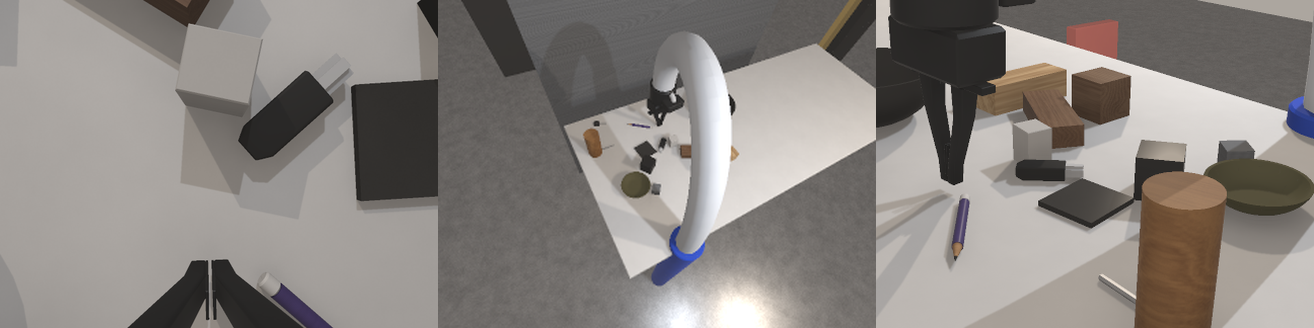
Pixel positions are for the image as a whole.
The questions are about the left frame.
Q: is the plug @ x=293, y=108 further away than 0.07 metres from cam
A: Yes.
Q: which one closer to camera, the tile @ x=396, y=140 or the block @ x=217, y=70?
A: It's the block.
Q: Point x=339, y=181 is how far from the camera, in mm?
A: I'd estimate 141 millimetres.
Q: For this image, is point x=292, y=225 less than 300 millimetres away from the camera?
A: Yes.
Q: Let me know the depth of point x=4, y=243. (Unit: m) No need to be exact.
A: It's roughly 0.14 metres from the lens.
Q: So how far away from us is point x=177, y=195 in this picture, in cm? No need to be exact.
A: Estimated at 14 centimetres.
